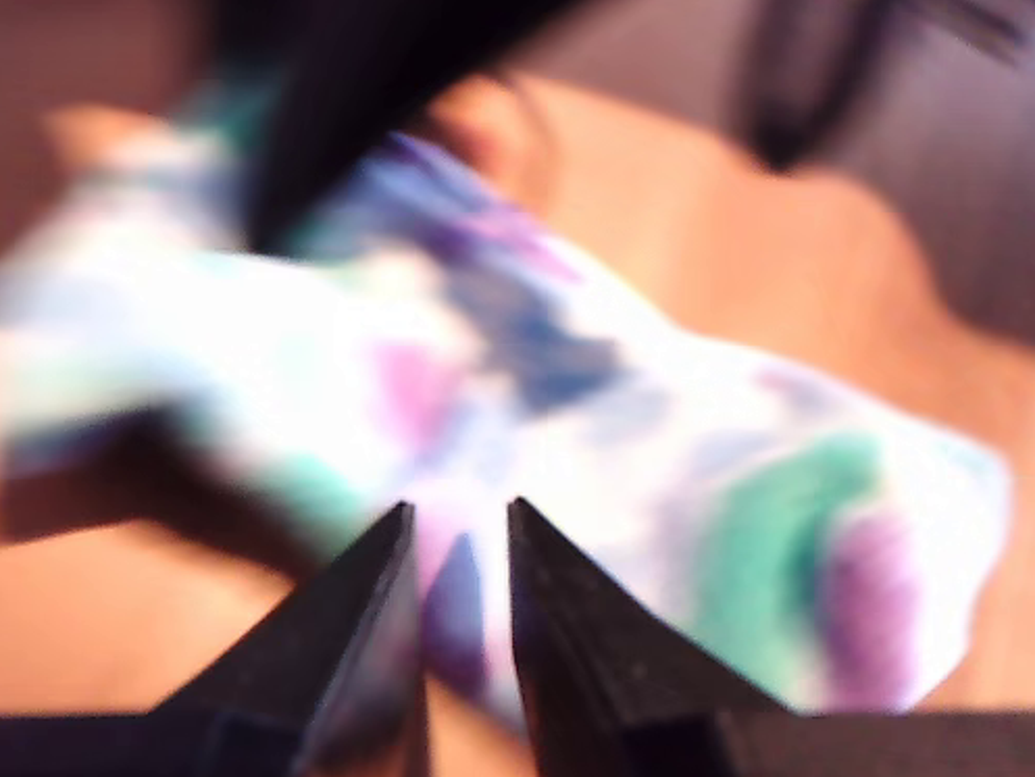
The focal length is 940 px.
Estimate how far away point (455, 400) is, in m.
0.166
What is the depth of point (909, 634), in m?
0.153
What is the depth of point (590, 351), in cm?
17.5
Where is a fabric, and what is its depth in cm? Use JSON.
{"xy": [444, 359], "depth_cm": 16.8}
